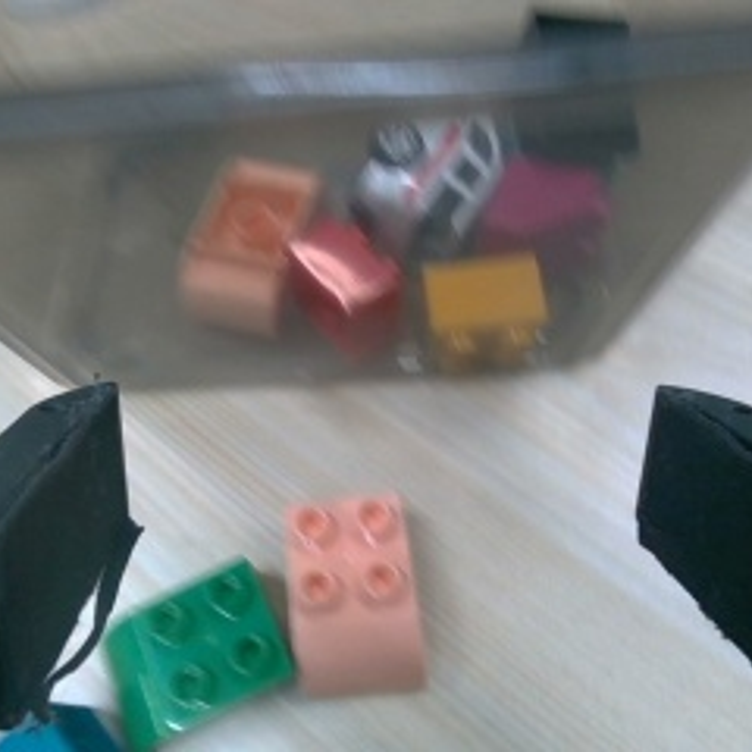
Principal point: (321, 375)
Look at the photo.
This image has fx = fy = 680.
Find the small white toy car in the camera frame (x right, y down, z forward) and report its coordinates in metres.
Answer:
(0.021, -0.038, 0.128)
